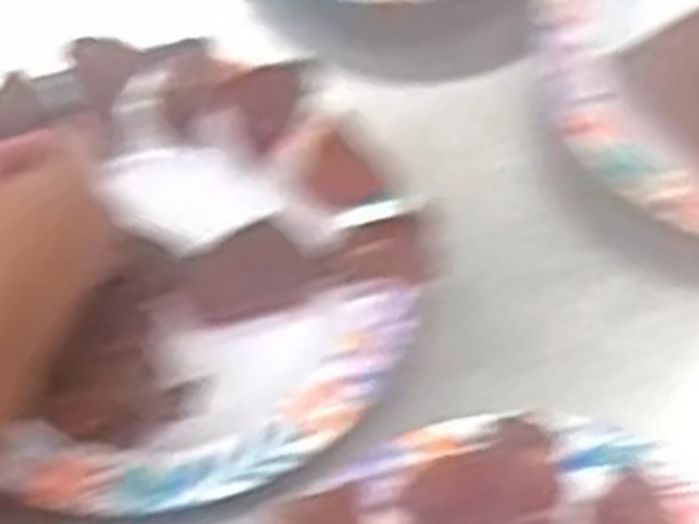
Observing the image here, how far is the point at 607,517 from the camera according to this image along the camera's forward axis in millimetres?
559

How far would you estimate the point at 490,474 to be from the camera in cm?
56.7

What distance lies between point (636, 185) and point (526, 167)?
0.058 metres

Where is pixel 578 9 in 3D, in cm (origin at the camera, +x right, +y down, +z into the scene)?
(12.6, -13.7, 69.0)

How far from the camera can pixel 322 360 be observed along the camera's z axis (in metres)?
0.598

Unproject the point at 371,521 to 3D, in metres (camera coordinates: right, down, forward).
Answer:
(0.010, 0.115, 0.557)

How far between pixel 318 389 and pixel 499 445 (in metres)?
0.088

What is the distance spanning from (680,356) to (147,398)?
0.858 ft

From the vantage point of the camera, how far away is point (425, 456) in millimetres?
564

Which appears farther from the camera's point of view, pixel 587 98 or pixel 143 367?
pixel 587 98

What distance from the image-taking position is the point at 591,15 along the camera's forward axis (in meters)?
0.690

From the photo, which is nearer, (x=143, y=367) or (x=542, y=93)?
(x=143, y=367)

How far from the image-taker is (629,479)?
55.5 cm

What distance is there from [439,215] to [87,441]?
7.83 inches

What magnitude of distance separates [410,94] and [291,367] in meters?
0.160

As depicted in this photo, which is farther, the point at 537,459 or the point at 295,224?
the point at 295,224

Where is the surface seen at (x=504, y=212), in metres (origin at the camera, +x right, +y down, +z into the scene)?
(0.079, -0.025, 0.642)

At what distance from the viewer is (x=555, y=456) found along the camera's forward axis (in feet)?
1.850

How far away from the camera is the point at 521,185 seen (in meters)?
0.649

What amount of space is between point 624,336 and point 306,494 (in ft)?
0.606

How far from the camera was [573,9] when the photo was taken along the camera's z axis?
69.0 centimetres
